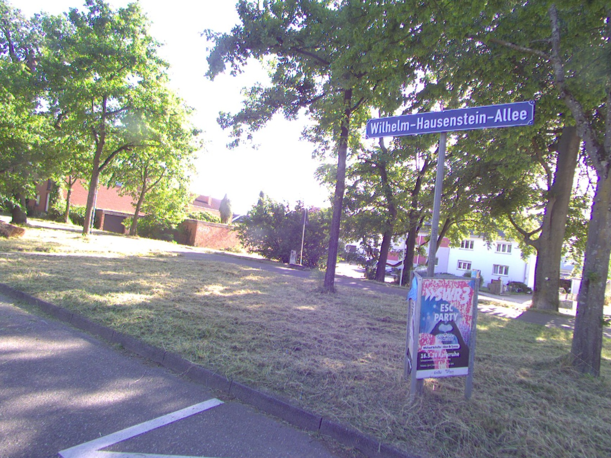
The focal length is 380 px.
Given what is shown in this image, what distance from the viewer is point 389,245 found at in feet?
73.5

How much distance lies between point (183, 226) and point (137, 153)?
10499 millimetres

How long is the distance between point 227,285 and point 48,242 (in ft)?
31.1

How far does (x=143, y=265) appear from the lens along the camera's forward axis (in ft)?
37.4

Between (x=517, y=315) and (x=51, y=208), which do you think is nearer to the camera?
(x=517, y=315)

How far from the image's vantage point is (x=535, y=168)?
742 centimetres

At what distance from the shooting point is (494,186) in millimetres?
16996

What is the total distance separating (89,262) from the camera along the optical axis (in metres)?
10.3

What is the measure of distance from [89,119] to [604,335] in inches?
703

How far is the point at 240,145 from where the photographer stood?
1161cm

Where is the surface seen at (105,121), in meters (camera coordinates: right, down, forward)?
(-8.98, -4.64, 16.87)

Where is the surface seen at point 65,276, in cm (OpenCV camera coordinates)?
(-499, 94, 773)

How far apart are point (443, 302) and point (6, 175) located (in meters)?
21.3

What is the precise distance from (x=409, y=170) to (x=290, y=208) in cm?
787

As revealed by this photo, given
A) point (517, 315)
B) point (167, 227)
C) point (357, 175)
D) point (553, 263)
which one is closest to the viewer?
point (517, 315)

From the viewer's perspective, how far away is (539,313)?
1318cm

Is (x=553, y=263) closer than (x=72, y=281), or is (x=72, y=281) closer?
(x=72, y=281)

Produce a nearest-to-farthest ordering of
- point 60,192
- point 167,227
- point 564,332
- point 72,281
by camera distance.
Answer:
point 72,281 < point 564,332 < point 167,227 < point 60,192

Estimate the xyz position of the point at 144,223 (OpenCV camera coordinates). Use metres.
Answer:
(-13.88, -0.40, 32.33)

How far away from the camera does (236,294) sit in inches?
322

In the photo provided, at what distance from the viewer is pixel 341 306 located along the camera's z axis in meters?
8.27

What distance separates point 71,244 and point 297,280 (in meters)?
9.34

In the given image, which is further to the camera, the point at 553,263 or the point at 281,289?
the point at 553,263
